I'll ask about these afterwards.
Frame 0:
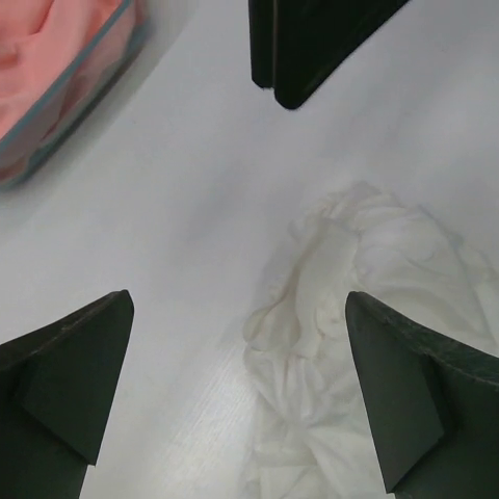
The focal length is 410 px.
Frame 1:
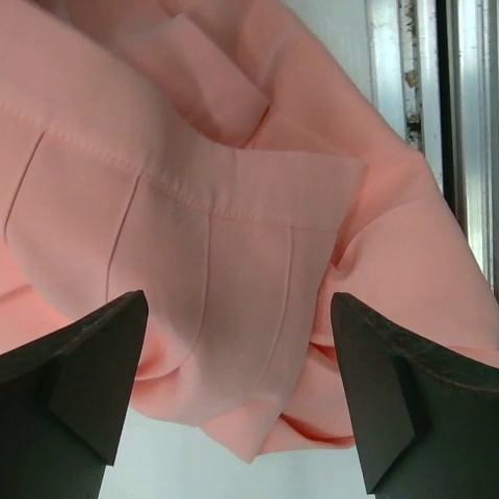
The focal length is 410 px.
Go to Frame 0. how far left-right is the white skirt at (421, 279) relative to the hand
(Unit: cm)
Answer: Right: 17.3 cm.
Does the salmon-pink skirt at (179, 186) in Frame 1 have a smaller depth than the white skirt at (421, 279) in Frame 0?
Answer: Yes.
